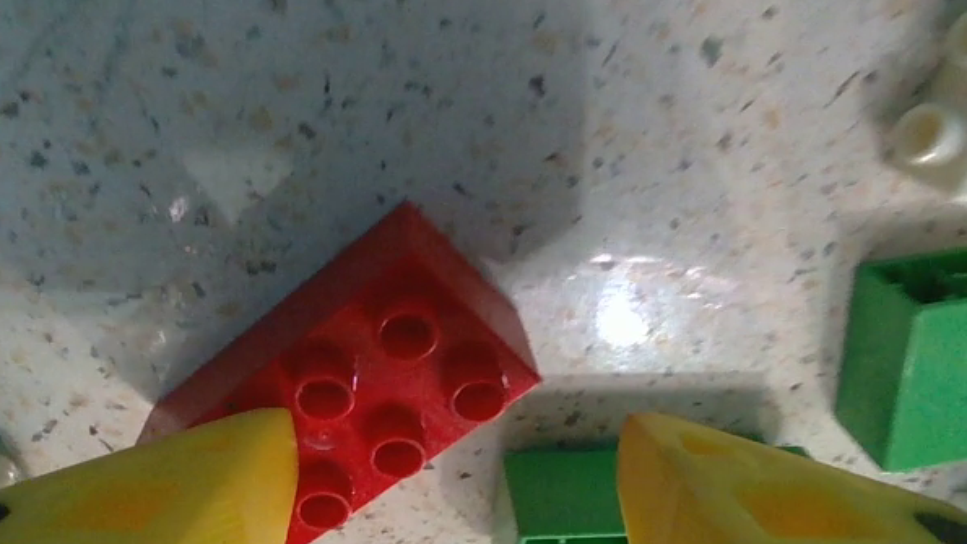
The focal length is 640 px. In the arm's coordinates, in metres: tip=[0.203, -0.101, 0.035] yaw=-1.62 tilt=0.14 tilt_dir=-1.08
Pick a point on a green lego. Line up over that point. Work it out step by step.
Green lego: at (571, 539)
Going straight down, the gripper lands at: (452, 425)
Gap right in the picture: about 0.023 m
Gap up in the picture: about -0.034 m
Picture right, in the arm's axes = (cos(yaw), sin(yaw)) = (cos(-1.62), sin(-1.62)) = (-0.049, -0.999)
Picture up, in the arm's axes = (-sin(yaw), cos(yaw)) = (0.999, -0.049)
Move = gap right * picture right + gap up * picture up = 0.023 * (-0.049, -0.999) + (-0.034) * (0.999, -0.049) = (-0.035, -0.021) m
New position = tip + move = (0.203, -0.101) + (-0.035, -0.021) = (0.168, -0.122) m
Length of the move = sqrt((-0.035)^2 + (-0.021)^2) = 0.041 m
Lined up to begin with (within 0.02 m)? 0.041 >= 0.02, so no
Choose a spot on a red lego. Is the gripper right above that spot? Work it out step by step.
Red lego: at (356, 384)
Going straight down, the gripper lands at: (452, 425)
Gap right in the picture: about -0.014 m
Gap up in the picture: about 0.009 m
Picture right, in the arm's axes = (cos(yaw), sin(yaw)) = (cos(-1.62), sin(-1.62)) = (-0.049, -0.999)
Picture up, in the arm's axes = (-sin(yaw), cos(yaw)) = (0.999, -0.049)
Move = gap right * picture right + gap up * picture up = -0.014 * (-0.049, -0.999) + 0.009 * (0.999, -0.049) = (0.010, 0.014) m
New position = tip + move = (0.203, -0.101) + (0.010, 0.014) = (0.213, -0.087) m
Length of the move = sqrt(0.010^2 + 0.014^2) = 0.017 m
Lined up (within 0.02 m)? 0.017 < 0.02, so yes
